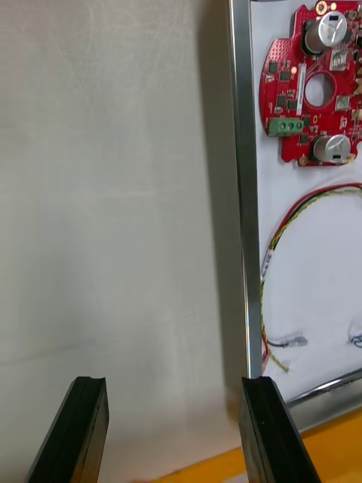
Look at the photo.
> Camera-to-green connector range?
The camera is 7.3 in from the green connector.
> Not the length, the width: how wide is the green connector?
Roughly 0.4 in.
